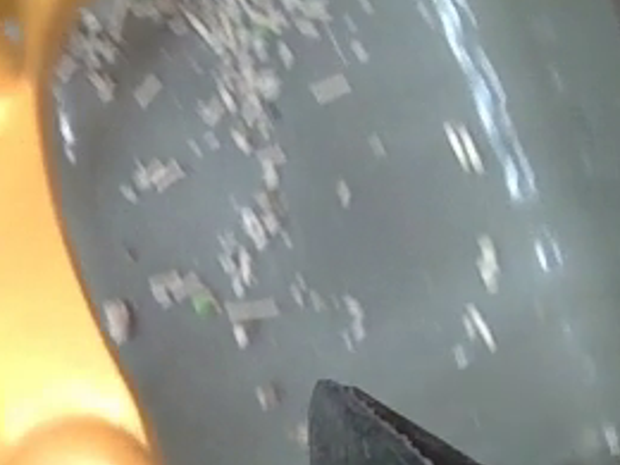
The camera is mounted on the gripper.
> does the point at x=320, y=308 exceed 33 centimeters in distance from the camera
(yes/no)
No.
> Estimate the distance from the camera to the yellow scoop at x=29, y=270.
17.1 centimeters from the camera.
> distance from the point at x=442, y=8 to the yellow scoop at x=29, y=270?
Estimated: 12.8 centimeters.
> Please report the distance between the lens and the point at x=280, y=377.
Its depth is about 24.4 centimeters.
